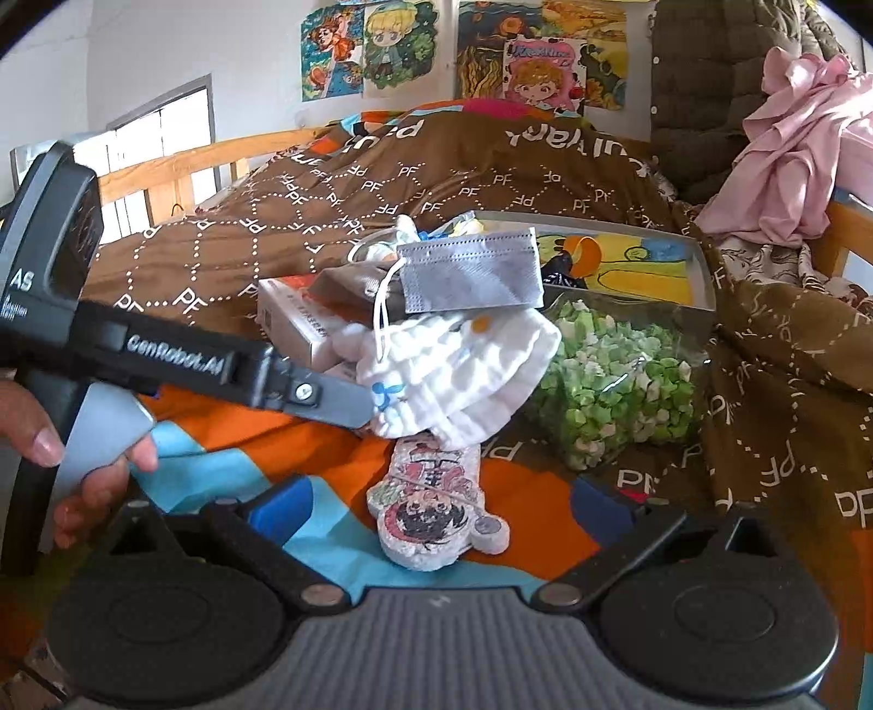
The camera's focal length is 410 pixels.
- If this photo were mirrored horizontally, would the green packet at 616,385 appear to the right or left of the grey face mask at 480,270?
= left
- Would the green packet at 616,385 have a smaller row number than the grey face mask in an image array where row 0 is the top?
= no
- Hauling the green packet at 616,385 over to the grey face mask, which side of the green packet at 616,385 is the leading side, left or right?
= left
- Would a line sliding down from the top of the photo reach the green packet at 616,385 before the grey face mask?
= no
